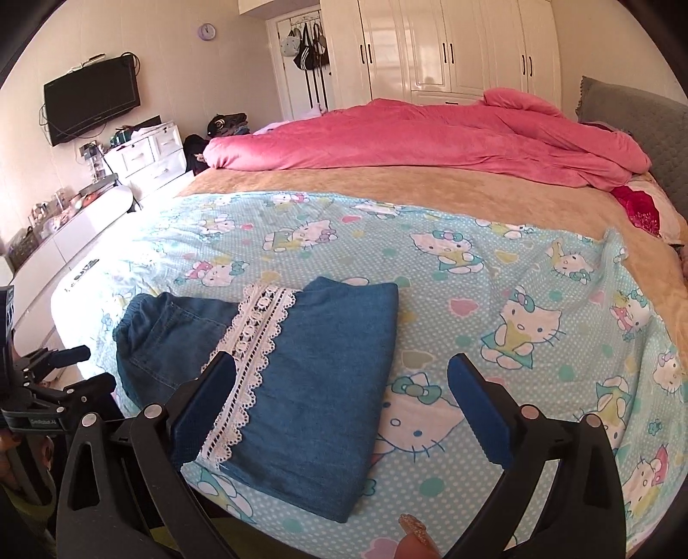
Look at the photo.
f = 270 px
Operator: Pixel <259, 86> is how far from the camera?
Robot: 2.502 m
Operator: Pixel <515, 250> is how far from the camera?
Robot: 0.352 m
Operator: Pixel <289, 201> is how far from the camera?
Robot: 0.576 m
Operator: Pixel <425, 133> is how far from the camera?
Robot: 0.681 m
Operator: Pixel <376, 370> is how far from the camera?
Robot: 0.222 m
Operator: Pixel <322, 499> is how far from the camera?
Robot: 0.145 m
